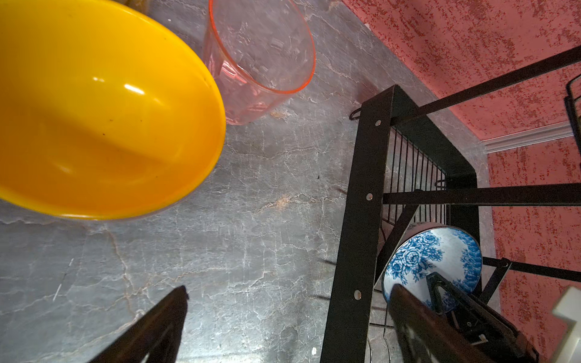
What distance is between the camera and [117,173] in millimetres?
144

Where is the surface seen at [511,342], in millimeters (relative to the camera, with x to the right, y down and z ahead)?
(209, 142, 196)

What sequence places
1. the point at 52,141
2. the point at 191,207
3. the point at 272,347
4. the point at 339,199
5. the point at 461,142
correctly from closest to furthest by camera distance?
the point at 52,141
the point at 191,207
the point at 272,347
the point at 339,199
the point at 461,142

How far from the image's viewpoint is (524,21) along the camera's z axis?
364 millimetres

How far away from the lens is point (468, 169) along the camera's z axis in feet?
1.29

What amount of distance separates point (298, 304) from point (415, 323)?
17.7 cm

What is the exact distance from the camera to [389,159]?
36.4 centimetres

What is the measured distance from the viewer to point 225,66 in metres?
0.14

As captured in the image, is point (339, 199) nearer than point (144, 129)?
No

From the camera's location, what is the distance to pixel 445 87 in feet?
1.72

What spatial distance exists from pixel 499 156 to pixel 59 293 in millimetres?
1032

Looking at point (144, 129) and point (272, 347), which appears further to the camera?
point (272, 347)

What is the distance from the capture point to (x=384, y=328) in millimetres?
301

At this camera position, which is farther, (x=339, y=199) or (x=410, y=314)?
(x=339, y=199)

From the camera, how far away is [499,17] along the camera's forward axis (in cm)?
36.5

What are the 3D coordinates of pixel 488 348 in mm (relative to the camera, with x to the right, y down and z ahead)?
(192, 151, 201)

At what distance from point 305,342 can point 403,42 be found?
1.763ft

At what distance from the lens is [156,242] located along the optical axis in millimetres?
168

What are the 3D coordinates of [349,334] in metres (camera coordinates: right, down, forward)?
(0.055, 0.132, 0.190)

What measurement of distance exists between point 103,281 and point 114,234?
0.03 metres

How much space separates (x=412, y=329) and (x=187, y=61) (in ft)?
0.59

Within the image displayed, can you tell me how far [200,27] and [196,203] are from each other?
172 millimetres

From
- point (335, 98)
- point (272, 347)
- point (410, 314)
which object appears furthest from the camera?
point (335, 98)
